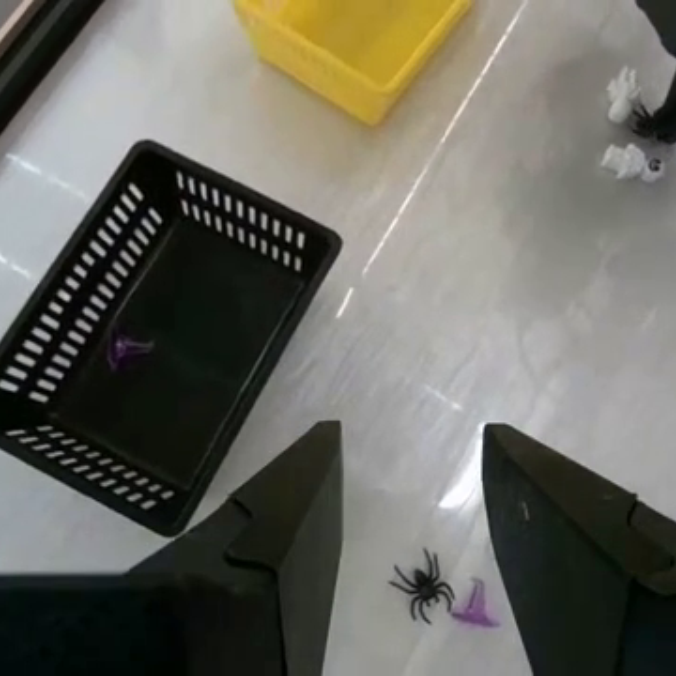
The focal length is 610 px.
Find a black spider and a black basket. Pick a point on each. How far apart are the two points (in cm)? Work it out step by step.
Black spider: pixel (423, 588), depth ≈ 30.5 cm
Black basket: pixel (111, 395), depth ≈ 31.3 cm
Gap across the image ≈ 18.7 cm
Depth gap = 31.3 - 30.5 = 0.8 cm
Straight-line distance = sqrt(gap across the image^2 + depth gap^2) = sqrt(18.7^2 + 0.8^2) = 18.7 cm
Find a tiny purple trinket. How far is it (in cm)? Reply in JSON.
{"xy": [474, 613], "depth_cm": 30.3}
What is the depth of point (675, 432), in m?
0.331
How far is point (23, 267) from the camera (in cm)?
33.1
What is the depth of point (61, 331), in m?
0.292
